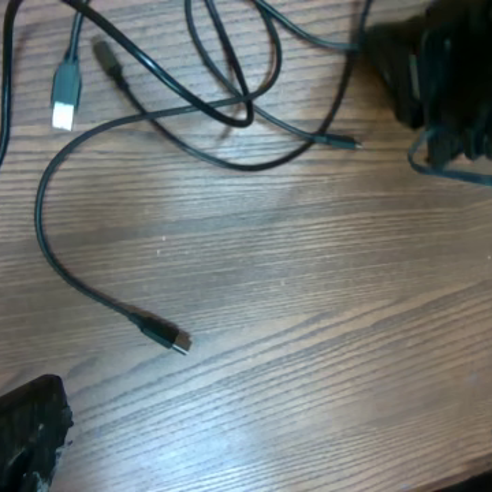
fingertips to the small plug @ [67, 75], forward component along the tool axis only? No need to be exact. 0.24 meters
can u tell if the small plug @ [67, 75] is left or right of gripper left
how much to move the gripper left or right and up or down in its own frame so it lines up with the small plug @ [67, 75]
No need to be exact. left 0.14 meters, up 0.05 meters
